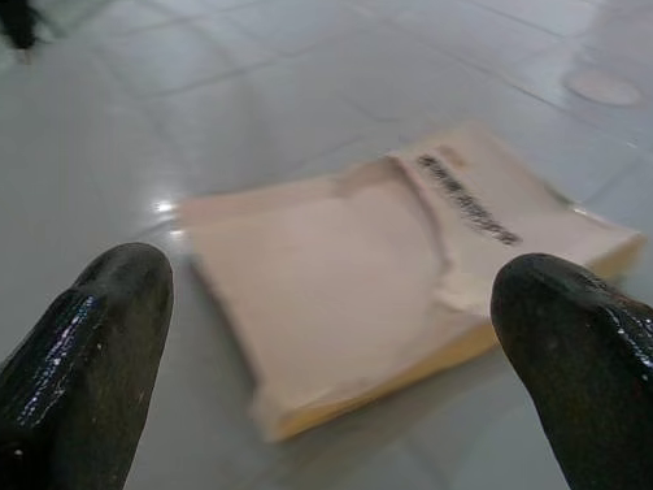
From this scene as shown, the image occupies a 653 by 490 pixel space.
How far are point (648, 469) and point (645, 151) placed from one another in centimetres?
27.4

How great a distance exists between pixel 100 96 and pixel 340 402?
0.844 ft

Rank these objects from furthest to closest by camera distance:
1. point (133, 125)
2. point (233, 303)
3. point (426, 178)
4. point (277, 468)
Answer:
point (133, 125)
point (426, 178)
point (233, 303)
point (277, 468)

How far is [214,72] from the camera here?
34.9cm

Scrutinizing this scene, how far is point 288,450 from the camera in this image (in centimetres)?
15.0

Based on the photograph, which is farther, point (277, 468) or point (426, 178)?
point (426, 178)

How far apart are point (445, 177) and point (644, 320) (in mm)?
175

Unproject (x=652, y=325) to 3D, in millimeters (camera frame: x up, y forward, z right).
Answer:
(-11, 74, 44)

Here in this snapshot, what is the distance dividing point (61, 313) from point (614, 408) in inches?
2.96

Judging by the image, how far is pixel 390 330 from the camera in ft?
0.590

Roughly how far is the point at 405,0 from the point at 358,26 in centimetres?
8.9

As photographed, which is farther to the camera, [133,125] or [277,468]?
[133,125]

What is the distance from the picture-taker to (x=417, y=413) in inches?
6.30

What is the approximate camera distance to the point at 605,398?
0.240 feet

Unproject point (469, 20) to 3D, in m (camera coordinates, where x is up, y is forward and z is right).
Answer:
(0.193, 0.452, 0.122)

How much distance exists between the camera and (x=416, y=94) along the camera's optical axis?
0.334 meters

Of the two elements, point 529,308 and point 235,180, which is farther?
point 235,180

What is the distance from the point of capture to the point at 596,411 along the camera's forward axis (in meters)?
0.075

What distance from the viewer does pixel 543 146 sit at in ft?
0.957

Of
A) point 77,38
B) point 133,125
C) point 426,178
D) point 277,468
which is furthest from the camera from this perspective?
point 77,38

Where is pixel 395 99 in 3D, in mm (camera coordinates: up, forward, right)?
(91, 328, 42)

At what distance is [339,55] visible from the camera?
0.379 metres

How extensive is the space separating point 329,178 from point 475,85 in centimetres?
15.4
